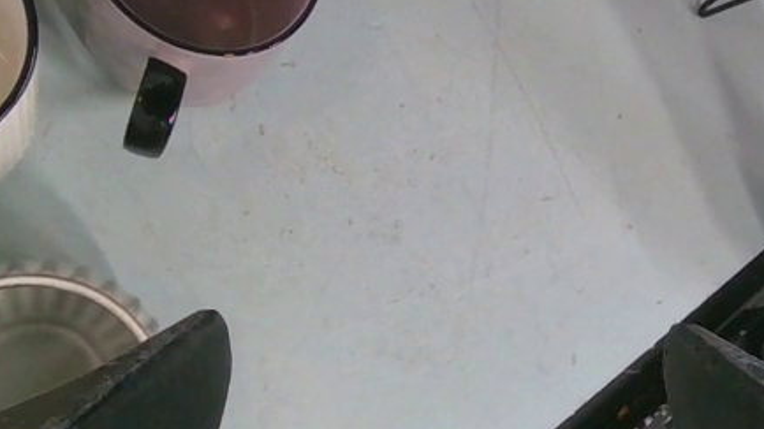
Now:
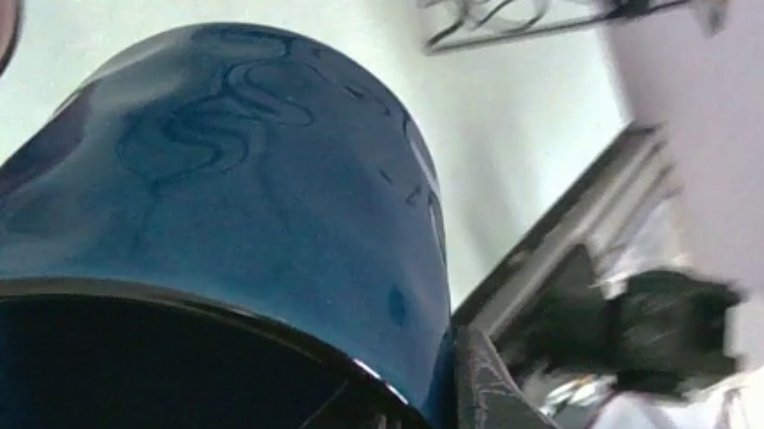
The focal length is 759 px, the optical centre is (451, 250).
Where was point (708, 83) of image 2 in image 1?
out of view
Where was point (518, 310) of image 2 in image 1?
out of view
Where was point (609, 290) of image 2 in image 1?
out of view
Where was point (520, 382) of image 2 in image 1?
out of view
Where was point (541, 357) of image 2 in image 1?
out of view
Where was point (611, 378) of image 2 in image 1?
out of view
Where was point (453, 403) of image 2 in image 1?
on the gripper
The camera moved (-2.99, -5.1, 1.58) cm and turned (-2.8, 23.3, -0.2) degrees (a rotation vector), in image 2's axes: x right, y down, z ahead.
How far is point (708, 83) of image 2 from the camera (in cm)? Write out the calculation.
Match in image 1: out of view, so can't triangulate
Estimated depth ≈ 75.2 cm
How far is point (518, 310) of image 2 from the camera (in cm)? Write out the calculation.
Match in image 1: out of view, so can't triangulate
Estimated depth ≈ 57.5 cm
